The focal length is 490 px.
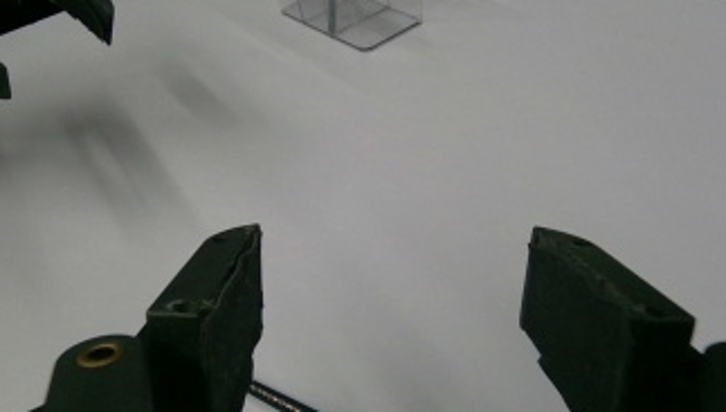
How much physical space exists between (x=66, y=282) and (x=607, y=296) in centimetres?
26.3

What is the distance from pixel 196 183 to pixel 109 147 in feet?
0.31

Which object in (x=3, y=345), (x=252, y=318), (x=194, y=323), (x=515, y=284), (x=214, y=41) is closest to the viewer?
(x=194, y=323)

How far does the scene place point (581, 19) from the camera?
13.80 inches

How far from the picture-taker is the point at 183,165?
305mm

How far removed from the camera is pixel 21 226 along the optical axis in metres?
0.29

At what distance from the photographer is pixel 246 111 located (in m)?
0.34

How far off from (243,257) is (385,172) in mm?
189

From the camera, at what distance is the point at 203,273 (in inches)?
3.07

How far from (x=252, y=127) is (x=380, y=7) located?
127mm

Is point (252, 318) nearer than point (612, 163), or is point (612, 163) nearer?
point (252, 318)

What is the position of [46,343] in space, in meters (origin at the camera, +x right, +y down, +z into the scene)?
(-0.151, 0.065, 0.224)

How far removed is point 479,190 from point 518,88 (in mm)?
92

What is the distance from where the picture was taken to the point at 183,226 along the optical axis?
0.870 ft

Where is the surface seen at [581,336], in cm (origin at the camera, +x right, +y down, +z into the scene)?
(3.5, 2.1, 7.9)

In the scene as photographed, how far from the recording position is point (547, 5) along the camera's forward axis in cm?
37.3

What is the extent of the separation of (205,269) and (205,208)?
0.669 ft

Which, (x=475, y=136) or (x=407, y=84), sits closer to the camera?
(x=475, y=136)

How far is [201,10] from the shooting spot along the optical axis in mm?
479

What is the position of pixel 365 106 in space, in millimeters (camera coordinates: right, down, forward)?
(1, -63, 316)

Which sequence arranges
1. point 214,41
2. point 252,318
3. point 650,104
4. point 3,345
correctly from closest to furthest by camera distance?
1. point 252,318
2. point 3,345
3. point 650,104
4. point 214,41

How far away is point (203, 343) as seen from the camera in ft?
0.22

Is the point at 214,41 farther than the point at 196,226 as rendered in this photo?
Yes
